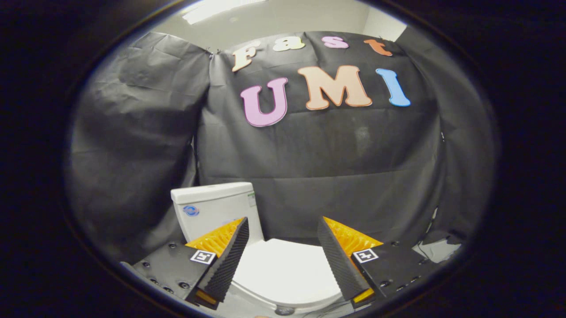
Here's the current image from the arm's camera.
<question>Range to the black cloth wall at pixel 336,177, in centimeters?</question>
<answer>It's roughly 63.8 centimeters from the lens.</answer>
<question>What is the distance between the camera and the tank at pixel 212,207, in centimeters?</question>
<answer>Its depth is about 38.1 centimeters.</answer>
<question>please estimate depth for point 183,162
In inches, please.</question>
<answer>Roughly 27.0 inches.</answer>
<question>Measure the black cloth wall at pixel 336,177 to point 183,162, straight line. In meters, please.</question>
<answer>Roughly 0.826 meters in a straight line.</answer>
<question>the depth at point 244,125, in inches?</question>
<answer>About 30.1 inches.</answer>
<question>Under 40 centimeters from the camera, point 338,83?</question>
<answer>nope</answer>
